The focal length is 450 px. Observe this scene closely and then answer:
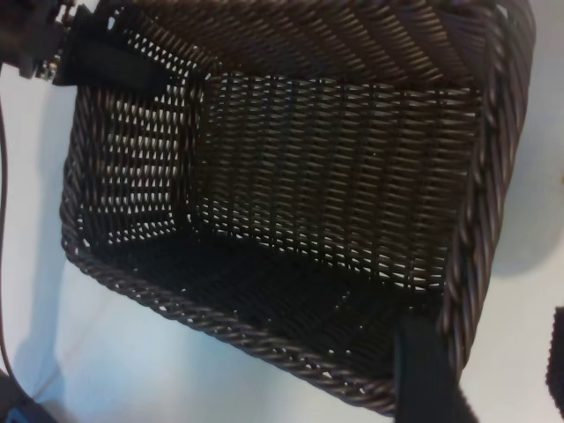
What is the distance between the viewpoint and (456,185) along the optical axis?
29.8 centimetres

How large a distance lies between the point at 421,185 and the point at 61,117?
1.716 ft

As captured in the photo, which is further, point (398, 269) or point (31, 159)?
point (31, 159)

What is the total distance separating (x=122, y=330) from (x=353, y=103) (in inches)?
13.40

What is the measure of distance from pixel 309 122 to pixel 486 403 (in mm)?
230

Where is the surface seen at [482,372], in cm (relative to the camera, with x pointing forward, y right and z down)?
(29.2, 12.6, 10.9)

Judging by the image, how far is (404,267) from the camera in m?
0.305

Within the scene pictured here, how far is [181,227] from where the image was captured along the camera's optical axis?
1.315 feet

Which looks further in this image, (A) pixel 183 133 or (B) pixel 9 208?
(B) pixel 9 208

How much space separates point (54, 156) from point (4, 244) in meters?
0.151

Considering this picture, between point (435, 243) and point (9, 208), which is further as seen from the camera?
point (9, 208)

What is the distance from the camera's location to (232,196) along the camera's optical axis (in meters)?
0.387

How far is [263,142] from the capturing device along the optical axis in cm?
37.9

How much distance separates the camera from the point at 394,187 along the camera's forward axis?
1.042 ft

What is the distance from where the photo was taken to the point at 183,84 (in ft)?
1.321

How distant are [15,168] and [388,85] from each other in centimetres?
58.0

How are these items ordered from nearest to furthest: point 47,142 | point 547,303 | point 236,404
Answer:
point 547,303 < point 236,404 < point 47,142

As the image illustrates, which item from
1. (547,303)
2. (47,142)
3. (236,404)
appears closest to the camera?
(547,303)

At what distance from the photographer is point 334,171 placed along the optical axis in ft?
1.125

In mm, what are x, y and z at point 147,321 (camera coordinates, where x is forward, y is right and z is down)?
(466, -141, 122)

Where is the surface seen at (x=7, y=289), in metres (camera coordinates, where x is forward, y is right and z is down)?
(0.623, -0.378, 0.120)

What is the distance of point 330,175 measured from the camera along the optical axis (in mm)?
344

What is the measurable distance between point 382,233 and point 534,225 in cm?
9.4
